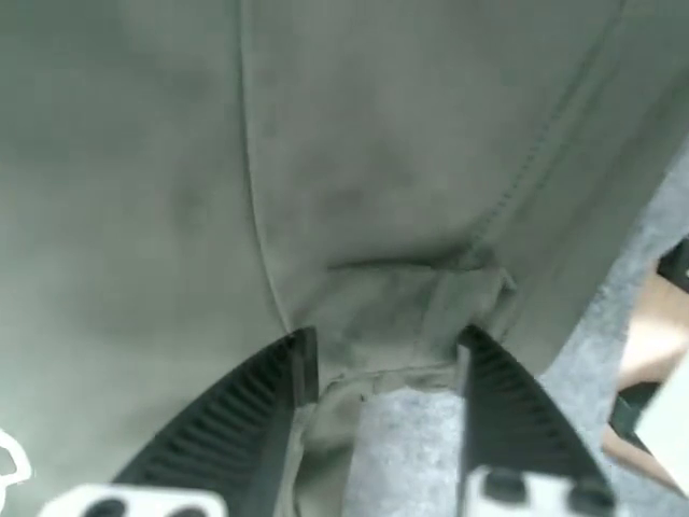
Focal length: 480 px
pixel (492, 75) depth from viewpoint = 0.121 m.
more distant of pixel (137, 248) / pixel (236, 393) = Pixel (137, 248).
farther object (pixel (572, 331) | pixel (209, 81)) = Pixel (572, 331).
pixel (314, 270) camera depth = 0.139 m.
d(pixel (429, 237), pixel (314, 270)) = 0.034 m.
